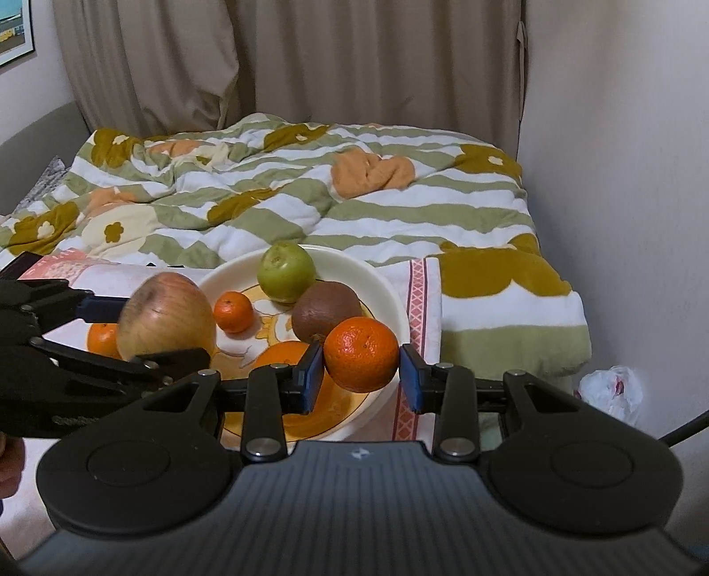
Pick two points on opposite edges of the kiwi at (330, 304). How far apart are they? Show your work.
Real size ≈ 5.5 cm
Opposite edges: (293, 330), (352, 289)
Size in pixels = sqrt((352 - 293)^2 + (330 - 289)^2) = 72 px
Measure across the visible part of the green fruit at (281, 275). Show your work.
Real size ≈ 5.0 cm
Opposite edges: (265, 293), (305, 250)
Size in pixels = sqrt((305 - 265)^2 + (293 - 250)^2) = 59 px
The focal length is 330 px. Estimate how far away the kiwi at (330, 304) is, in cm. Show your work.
Depth = focal length * real size / size in pixels = 330 * 5.5 / 72 = 25.2 cm
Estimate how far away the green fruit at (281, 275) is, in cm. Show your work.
Depth = focal length * real size / size in pixels = 330 * 5.0 / 59 = 28.0 cm
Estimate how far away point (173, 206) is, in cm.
76.8
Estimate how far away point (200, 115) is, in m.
1.218
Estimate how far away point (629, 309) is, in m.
0.478
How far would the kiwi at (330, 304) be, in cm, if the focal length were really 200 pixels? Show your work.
Depth = focal length * real size / size in pixels = 200 * 5.5 / 72 = 15.3 cm
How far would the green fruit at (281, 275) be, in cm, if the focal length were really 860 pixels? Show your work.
Depth = focal length * real size / size in pixels = 860 * 5.0 / 59 = 72.9 cm
